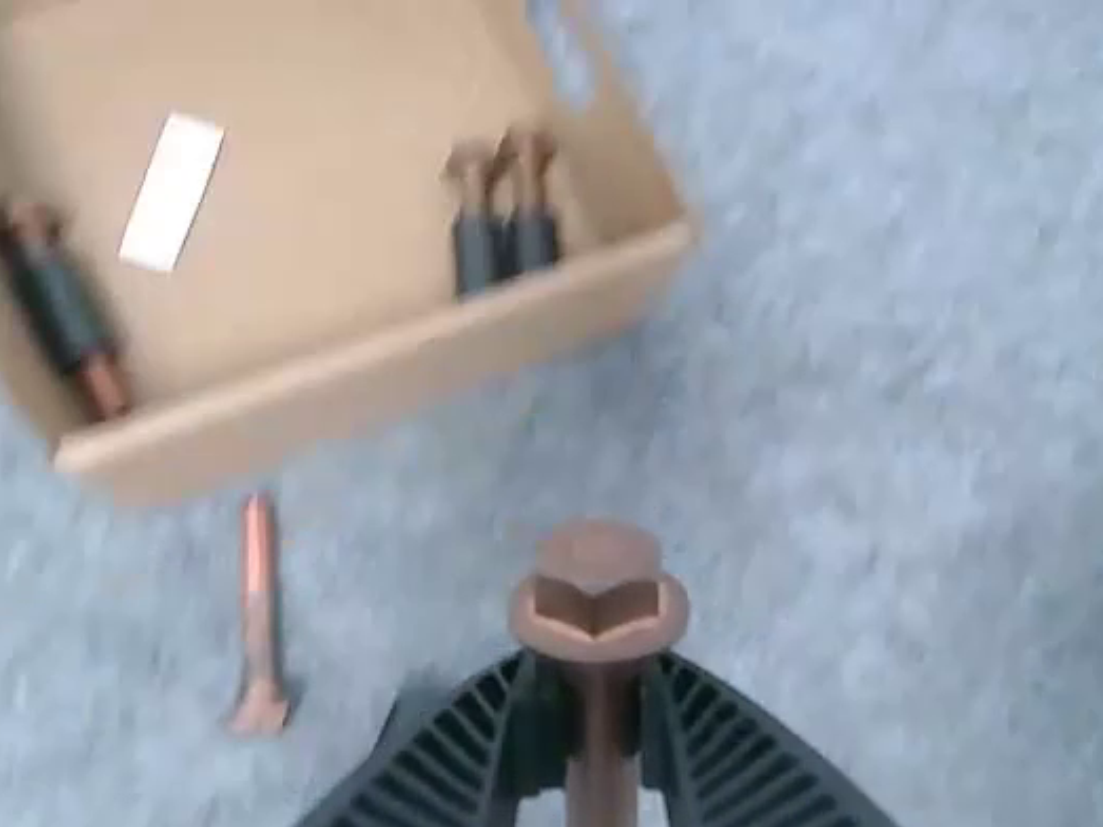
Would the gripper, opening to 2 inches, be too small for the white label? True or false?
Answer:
false
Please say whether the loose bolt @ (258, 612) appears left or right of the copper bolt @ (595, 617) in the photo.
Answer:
left
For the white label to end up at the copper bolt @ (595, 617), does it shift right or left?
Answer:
right
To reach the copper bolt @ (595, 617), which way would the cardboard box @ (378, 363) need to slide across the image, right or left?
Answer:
right
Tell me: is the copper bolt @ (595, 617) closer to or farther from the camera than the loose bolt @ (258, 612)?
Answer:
closer
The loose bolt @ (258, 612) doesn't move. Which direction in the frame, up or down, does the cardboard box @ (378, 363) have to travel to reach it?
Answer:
down
